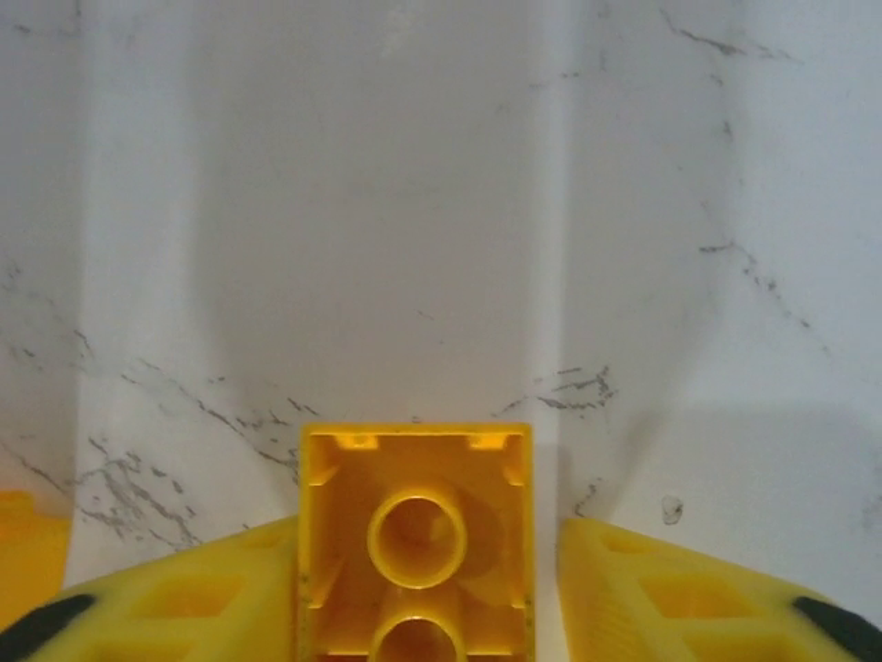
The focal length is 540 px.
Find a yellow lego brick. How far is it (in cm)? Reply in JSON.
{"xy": [418, 510], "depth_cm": 8.3}
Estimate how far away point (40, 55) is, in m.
0.10
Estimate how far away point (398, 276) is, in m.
0.10
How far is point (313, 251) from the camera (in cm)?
9.9
